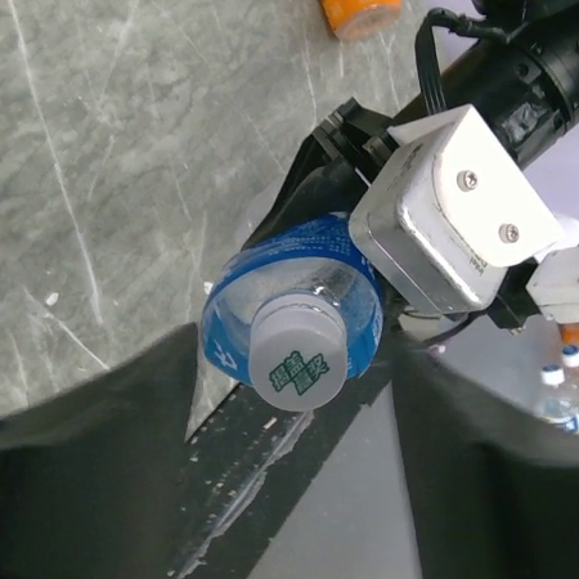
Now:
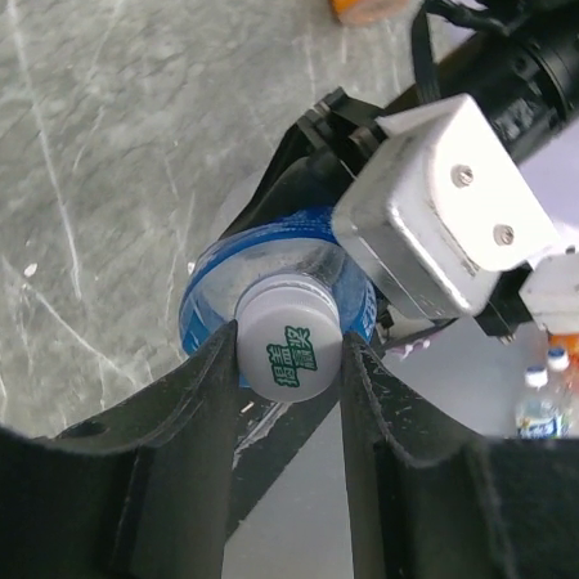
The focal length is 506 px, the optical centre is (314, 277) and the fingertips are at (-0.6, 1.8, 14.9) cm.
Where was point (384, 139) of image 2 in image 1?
[395, 148]
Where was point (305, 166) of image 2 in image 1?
[322, 176]
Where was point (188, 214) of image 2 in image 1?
[201, 234]
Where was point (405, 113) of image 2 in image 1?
[414, 123]
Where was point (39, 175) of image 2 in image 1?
[55, 205]
